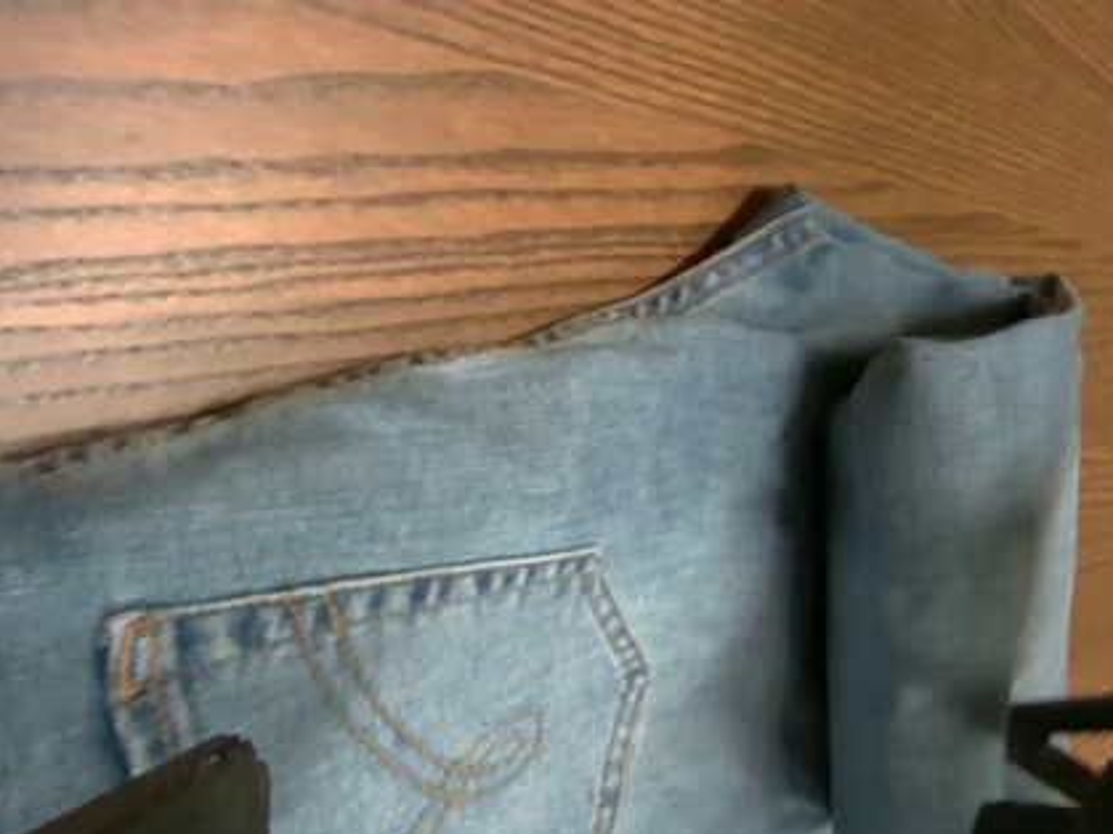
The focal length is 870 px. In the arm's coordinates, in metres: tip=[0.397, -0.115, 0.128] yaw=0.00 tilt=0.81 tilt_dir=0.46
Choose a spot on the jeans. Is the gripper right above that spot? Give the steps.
Jeans: pixel (604, 588)
Going straight down, the gripper lands at: (312, 598)
Gap right in the picture ≈ 0.088 m
Gap up in the picture ≈ -0.016 m
Picture right, in the arm's axes = (cos(yaw), sin(yaw)) = (cos(0.00), sin(0.00)) = (1.000, 0.000)
Picture up, in the arm's axes = (-sin(yaw), cos(yaw)) = (0.000, 1.000)
Move = gap right * picture right + gap up * picture up = 0.088 * (1.000, 0.000) + (-0.016) * (0.000, 1.000) = (0.088, -0.016) m
Target = tip + move = (0.397, -0.115) + (0.088, -0.016) = (0.485, -0.131) m
Length of the move = sqrt(0.088^2 + (-0.016)^2) = 0.089 m
Lined up (within 0.02 m)? 0.089 >= 0.02, so no
